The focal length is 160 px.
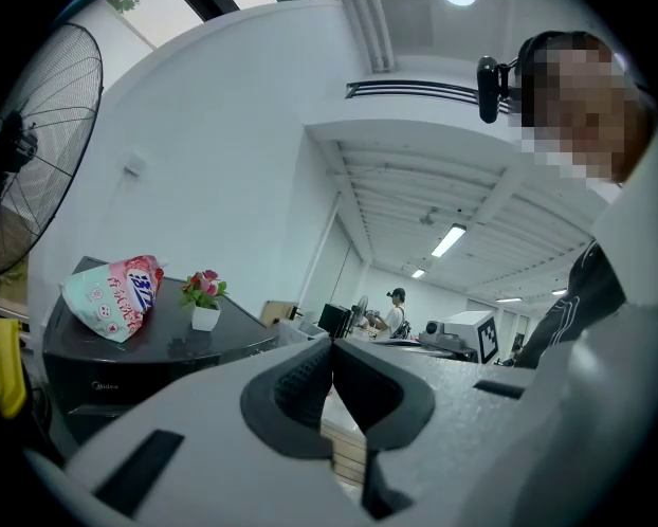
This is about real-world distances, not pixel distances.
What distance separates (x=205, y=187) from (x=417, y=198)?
2438 millimetres

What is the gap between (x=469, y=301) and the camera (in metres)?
4.23

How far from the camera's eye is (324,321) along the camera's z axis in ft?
8.51

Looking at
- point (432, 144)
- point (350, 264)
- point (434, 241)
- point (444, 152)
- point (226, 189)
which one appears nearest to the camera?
point (226, 189)

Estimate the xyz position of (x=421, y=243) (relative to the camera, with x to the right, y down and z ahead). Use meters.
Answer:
(2.055, -0.432, 3.244)

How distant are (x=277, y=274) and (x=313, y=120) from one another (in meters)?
1.60

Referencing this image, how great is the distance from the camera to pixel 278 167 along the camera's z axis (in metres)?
1.21

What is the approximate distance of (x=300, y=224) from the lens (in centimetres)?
174.1

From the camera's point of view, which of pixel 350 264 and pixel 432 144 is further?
pixel 350 264

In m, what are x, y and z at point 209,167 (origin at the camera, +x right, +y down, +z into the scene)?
(-0.712, -0.572, 0.736)

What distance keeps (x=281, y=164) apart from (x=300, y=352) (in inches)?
59.47

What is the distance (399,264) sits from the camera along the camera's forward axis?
5.02 metres

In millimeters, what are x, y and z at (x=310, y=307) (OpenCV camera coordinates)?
(-329, 785, 2780)

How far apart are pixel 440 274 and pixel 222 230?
208.86 inches

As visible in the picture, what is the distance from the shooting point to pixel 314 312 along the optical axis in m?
3.00

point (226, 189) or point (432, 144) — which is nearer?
point (226, 189)

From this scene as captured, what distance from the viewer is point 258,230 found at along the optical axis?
1239 mm

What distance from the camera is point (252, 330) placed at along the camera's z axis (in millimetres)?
470

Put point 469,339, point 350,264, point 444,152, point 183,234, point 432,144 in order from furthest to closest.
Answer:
point 350,264, point 444,152, point 432,144, point 183,234, point 469,339

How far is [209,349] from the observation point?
282mm

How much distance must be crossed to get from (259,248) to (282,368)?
137.8cm

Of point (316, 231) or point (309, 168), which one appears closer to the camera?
point (309, 168)

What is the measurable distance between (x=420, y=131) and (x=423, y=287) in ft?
15.14
